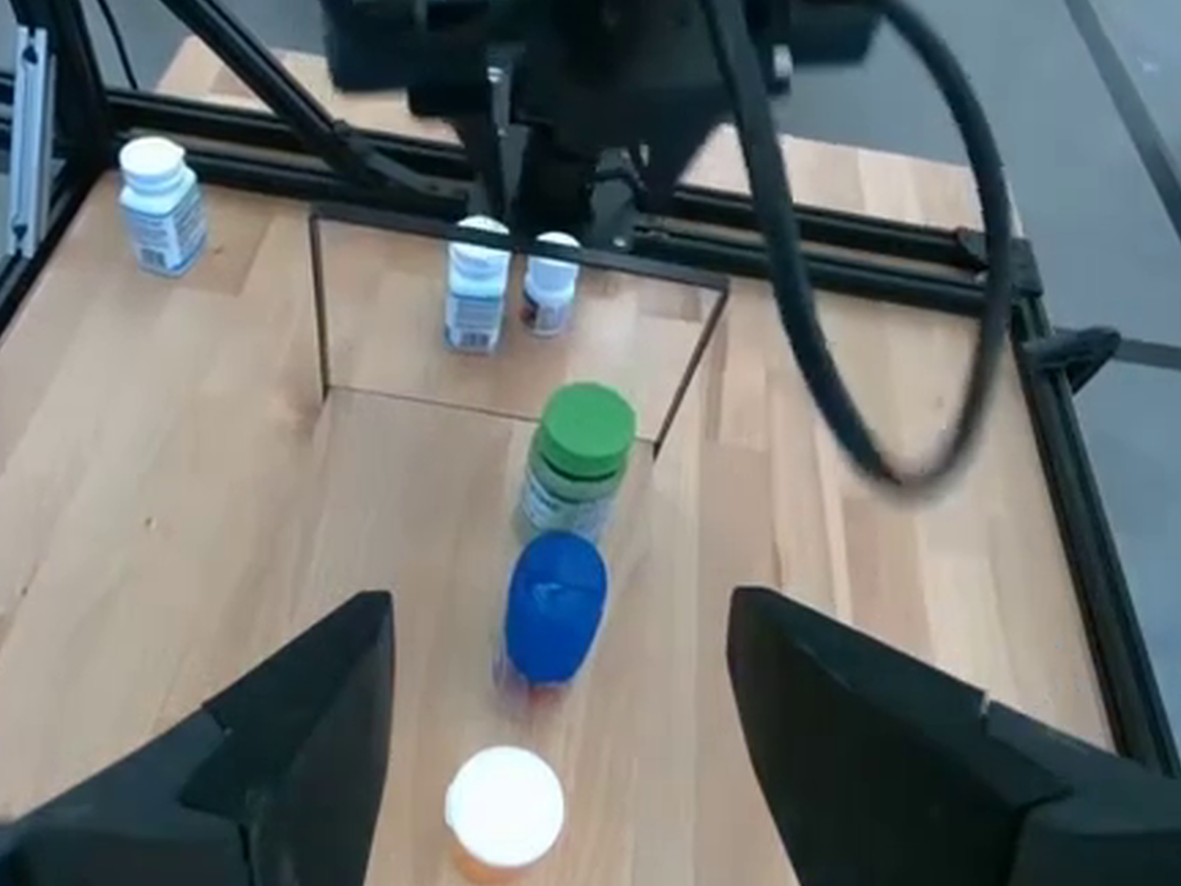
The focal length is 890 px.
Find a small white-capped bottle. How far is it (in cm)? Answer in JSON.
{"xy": [162, 187], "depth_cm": 58.6}
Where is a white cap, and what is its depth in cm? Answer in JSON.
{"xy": [507, 797], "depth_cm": 34.7}
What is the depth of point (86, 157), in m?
0.678
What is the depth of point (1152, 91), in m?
2.460
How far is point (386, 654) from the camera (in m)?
0.095
